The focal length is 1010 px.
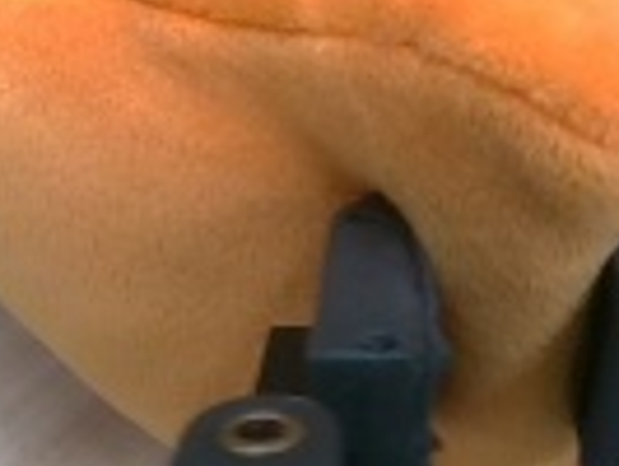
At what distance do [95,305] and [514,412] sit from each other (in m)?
0.045

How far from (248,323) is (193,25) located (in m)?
0.030

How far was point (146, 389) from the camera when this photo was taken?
4.56 inches

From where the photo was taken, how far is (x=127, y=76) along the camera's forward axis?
3.81 inches

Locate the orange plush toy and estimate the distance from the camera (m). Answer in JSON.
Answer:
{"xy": [360, 44], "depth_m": 0.087}

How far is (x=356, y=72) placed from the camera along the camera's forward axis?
0.088 m

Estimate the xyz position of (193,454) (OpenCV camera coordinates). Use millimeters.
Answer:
(-8, 15, 69)

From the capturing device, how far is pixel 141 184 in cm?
10.0

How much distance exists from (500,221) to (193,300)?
3.4 cm

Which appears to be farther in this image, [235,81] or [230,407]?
[235,81]

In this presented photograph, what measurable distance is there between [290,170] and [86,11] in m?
0.024

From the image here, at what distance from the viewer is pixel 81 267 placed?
0.106 meters

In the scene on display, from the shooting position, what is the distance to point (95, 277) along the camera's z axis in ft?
0.348

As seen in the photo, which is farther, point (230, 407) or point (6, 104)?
point (6, 104)

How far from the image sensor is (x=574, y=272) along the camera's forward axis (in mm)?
88

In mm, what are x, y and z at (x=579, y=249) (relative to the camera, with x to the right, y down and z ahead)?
(24, 1, 87)

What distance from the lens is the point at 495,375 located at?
0.310ft
